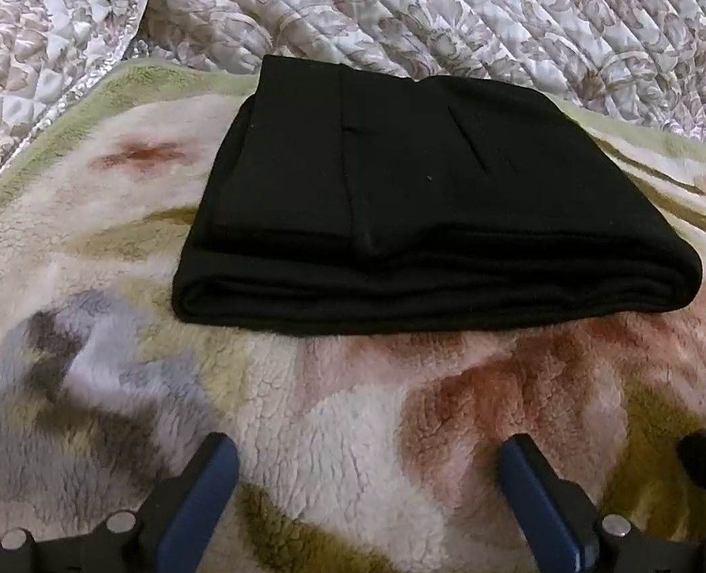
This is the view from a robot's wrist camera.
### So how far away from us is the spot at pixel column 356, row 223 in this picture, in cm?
about 14.6 cm

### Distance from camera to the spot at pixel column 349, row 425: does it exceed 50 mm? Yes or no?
yes

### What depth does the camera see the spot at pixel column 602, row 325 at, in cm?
about 13.6 cm

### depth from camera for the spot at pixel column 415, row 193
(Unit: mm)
about 159 mm

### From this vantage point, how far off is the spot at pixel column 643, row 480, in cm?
about 9.4 cm

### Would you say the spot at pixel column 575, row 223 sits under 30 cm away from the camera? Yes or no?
yes

